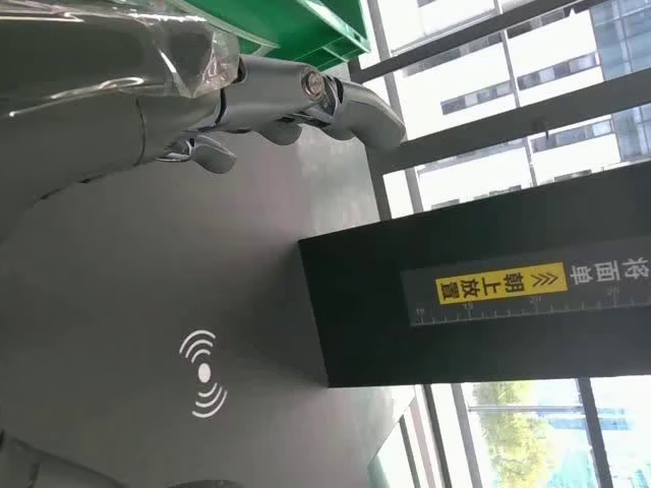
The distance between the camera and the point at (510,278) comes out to 14 in.
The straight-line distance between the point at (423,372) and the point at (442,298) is 3 in.
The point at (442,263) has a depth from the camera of 15 in.
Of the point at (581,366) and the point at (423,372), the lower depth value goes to the point at (581,366).
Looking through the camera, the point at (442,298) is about 15 in away.
